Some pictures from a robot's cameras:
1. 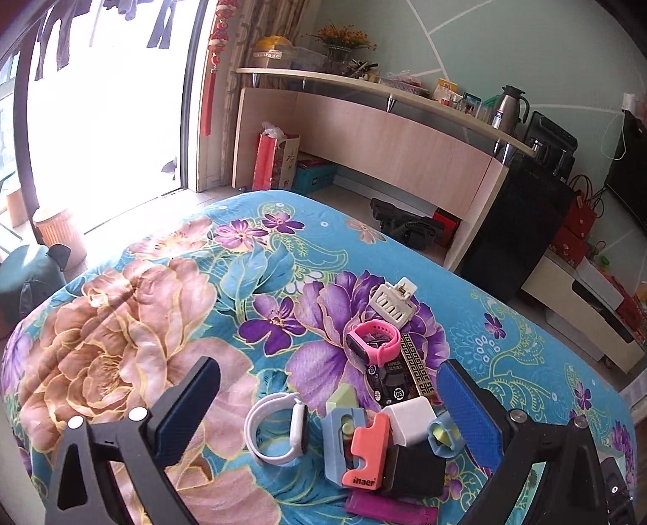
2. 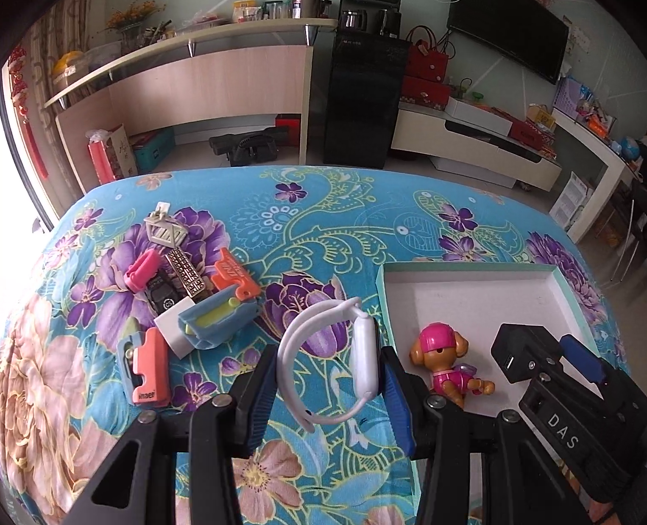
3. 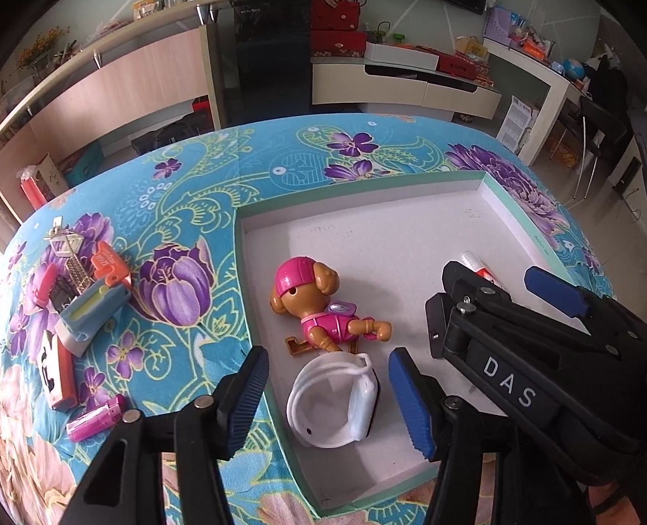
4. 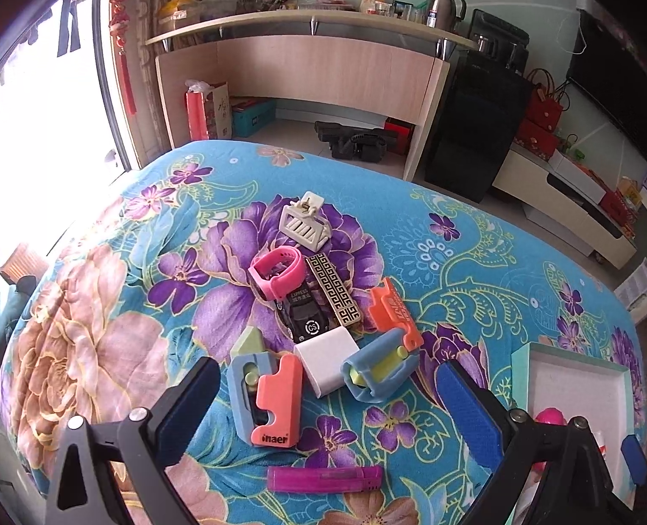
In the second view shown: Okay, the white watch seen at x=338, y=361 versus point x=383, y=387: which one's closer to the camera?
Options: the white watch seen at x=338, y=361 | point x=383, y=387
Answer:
point x=383, y=387
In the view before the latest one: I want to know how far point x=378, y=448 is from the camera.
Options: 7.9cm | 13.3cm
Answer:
13.3cm
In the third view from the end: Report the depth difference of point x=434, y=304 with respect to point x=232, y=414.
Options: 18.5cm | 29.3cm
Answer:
18.5cm
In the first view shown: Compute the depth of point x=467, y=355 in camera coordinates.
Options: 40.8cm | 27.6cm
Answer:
27.6cm
